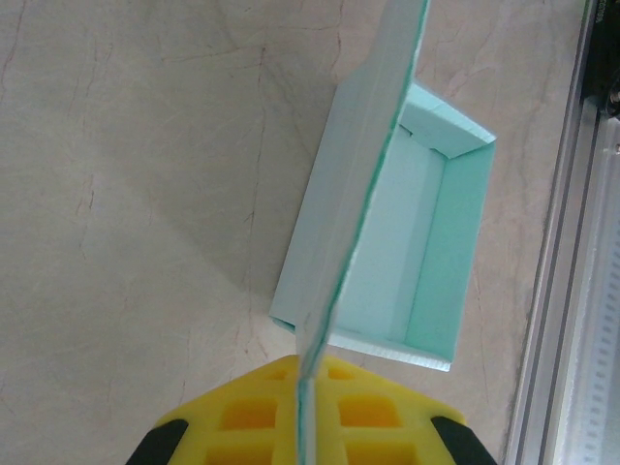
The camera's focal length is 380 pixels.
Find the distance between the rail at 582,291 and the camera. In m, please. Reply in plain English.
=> Close to 0.354m.
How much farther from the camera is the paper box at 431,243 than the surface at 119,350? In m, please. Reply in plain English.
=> by 0.080m
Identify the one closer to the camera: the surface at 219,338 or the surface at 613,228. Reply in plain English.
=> The surface at 219,338 sits closer.
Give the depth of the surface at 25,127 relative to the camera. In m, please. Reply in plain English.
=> It's 0.168m away.
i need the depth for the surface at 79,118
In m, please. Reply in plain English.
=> About 0.178m from the camera.
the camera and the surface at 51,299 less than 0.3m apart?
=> Yes
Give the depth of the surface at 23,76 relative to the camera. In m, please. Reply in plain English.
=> Depth: 0.169m.
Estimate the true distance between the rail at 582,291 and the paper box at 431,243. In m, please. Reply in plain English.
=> Best guess: 0.202m.
